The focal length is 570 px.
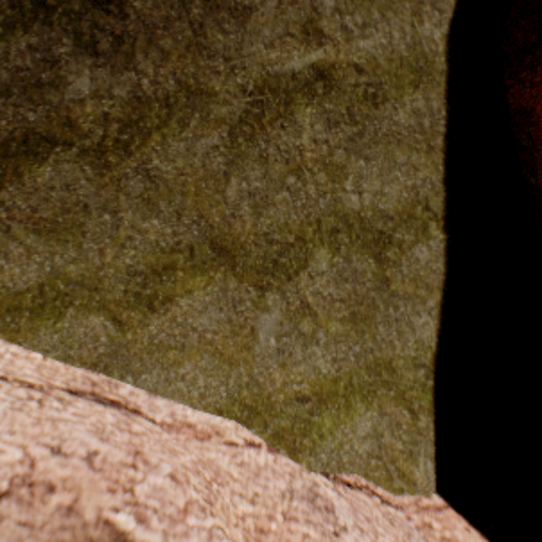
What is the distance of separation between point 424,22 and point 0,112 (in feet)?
34.8

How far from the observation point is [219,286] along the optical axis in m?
12.8

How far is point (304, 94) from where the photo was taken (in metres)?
13.3

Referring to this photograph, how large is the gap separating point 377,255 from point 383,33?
18.6ft

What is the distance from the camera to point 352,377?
1354 cm

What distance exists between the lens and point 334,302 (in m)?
13.6

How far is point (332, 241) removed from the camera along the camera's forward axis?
1359 cm

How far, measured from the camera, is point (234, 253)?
1296 centimetres

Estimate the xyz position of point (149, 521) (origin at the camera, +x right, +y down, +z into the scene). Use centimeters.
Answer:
(-189, 383, 1034)

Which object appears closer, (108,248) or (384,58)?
(108,248)

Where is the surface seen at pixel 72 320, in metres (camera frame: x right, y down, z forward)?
(-3.90, 0.85, 12.10)

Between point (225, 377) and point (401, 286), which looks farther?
point (401, 286)

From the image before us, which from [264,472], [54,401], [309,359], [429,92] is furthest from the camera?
[429,92]

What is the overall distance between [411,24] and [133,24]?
279 inches

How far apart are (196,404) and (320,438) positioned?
277 centimetres

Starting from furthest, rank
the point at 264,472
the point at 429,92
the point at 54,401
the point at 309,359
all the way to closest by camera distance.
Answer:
the point at 429,92 > the point at 309,359 > the point at 264,472 > the point at 54,401

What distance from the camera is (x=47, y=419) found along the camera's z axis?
421 inches

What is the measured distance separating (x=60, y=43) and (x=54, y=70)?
0.68 metres

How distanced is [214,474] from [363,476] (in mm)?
3490

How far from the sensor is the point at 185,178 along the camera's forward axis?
41.8 ft

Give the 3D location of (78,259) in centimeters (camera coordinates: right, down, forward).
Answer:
(-395, -35, 1232)

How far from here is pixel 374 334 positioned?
13.8m
